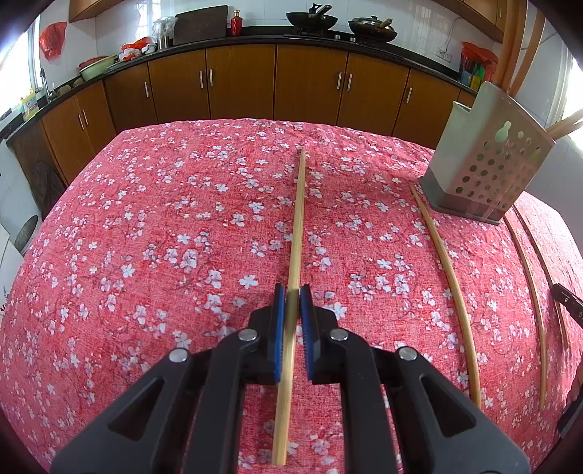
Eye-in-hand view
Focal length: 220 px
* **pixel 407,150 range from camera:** 27.2cm.
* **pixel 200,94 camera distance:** 102.3cm.
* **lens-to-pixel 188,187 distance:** 18.8cm.
